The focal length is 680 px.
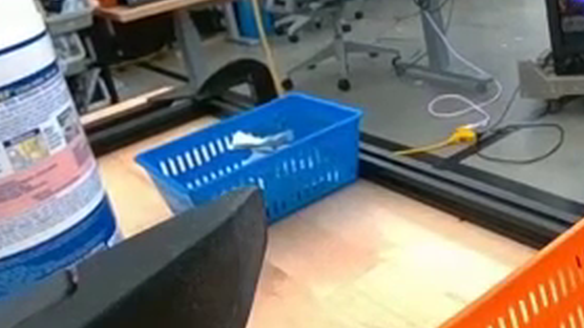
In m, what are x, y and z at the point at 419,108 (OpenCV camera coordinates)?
(0.533, -0.231, 2.806)

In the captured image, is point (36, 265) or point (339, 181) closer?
point (36, 265)

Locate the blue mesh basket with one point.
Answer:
(255,158)

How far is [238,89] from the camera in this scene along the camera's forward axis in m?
0.82

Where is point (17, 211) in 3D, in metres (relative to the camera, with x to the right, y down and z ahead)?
(-0.127, 0.021, 0.364)

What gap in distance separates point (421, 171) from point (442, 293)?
13.7cm

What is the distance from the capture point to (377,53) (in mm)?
3443

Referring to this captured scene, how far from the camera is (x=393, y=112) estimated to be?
2.83 metres

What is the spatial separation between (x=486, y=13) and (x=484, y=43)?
0.50 metres

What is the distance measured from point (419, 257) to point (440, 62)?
2660 millimetres

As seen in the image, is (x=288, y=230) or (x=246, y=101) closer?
(x=288, y=230)

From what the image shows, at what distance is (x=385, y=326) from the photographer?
0.38 m

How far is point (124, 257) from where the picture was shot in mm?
85

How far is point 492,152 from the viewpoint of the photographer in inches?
88.43

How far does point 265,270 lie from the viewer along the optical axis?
474 millimetres

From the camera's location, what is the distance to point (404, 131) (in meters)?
2.62

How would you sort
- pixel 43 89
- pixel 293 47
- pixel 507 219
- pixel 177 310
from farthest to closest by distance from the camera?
pixel 293 47
pixel 507 219
pixel 43 89
pixel 177 310
